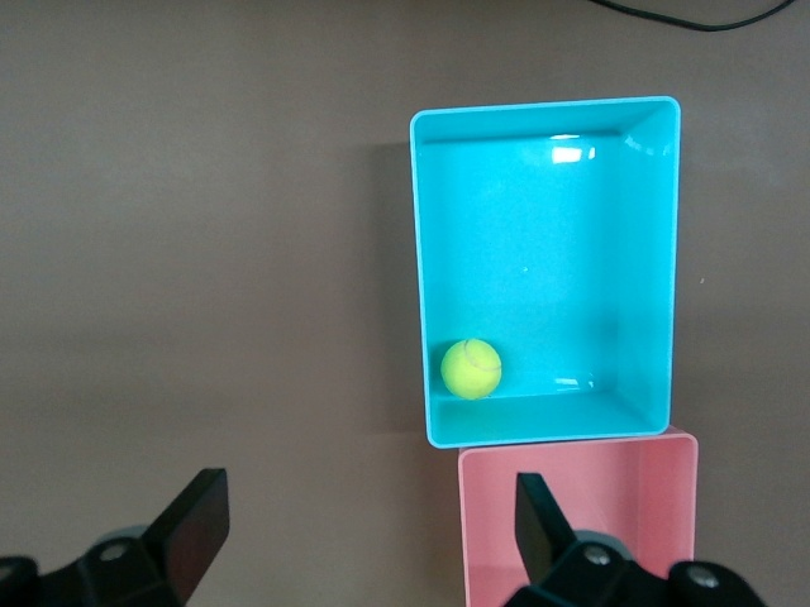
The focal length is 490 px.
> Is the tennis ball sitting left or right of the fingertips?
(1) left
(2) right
2
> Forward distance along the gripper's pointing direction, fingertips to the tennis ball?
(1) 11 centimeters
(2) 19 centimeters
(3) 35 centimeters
3
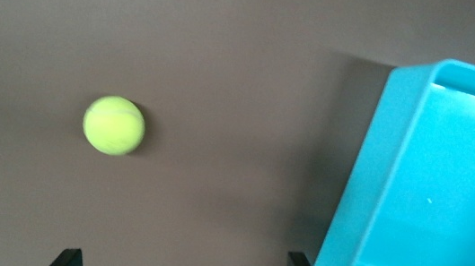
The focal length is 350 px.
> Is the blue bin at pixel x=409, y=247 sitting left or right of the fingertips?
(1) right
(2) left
1
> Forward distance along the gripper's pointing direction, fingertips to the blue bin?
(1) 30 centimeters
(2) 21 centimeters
1
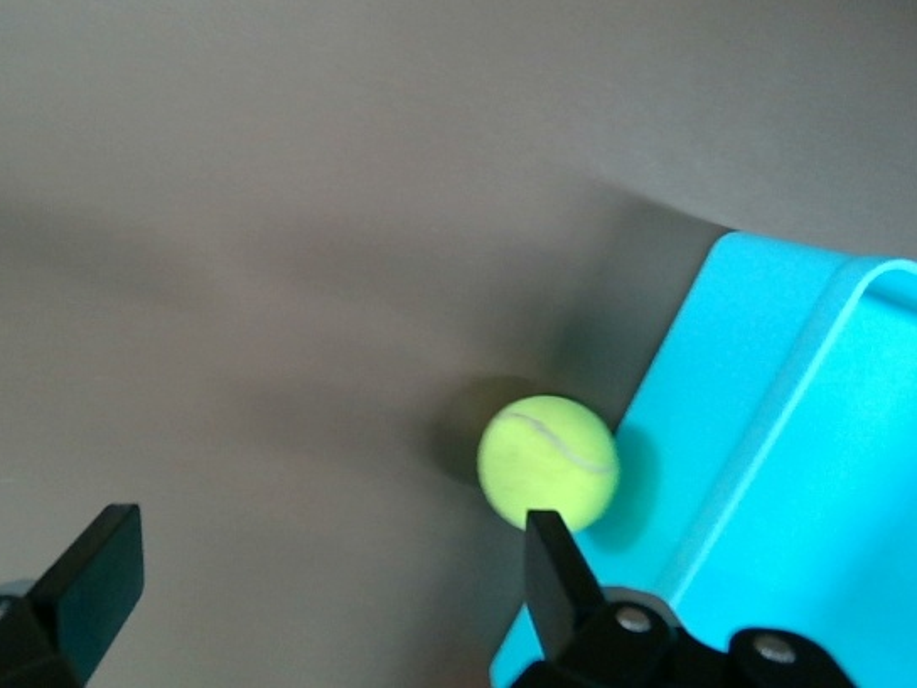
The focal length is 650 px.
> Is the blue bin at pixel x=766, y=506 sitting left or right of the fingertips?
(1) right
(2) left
1
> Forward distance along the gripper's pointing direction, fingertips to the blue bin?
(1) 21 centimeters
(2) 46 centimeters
1
